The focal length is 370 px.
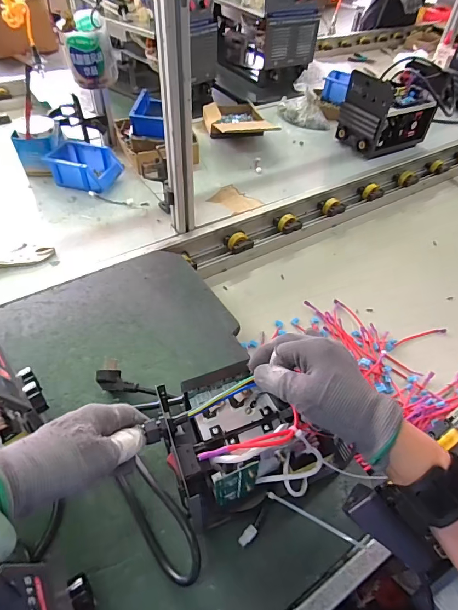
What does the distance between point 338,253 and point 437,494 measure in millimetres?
725

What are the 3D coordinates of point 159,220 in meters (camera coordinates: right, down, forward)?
(-0.157, -0.190, 0.843)

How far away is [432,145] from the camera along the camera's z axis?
3.965ft

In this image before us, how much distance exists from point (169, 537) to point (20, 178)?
0.901 meters

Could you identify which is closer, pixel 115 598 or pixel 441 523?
pixel 441 523

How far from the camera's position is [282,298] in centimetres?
82.2

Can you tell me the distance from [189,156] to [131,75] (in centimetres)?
88.2

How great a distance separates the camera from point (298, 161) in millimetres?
1088

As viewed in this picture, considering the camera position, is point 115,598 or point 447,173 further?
point 447,173

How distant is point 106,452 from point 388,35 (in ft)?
9.213

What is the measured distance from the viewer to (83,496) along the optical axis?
0.457 m

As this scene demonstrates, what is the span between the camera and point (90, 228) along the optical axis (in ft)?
2.667

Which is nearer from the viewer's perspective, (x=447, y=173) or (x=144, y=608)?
(x=144, y=608)

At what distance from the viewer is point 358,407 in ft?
1.001

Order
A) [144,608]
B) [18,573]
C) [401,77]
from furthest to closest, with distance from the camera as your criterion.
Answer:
[401,77] → [144,608] → [18,573]

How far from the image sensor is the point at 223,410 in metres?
0.399

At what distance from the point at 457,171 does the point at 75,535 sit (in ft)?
4.395

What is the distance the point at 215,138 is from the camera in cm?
113.3

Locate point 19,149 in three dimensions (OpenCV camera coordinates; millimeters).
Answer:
(-506, -375, 900)

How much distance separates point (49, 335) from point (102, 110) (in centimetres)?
67.5

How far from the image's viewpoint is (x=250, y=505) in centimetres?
43.9

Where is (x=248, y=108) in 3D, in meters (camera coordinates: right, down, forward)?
(0.063, -0.636, 1.204)

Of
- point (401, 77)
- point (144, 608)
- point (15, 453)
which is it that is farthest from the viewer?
point (401, 77)
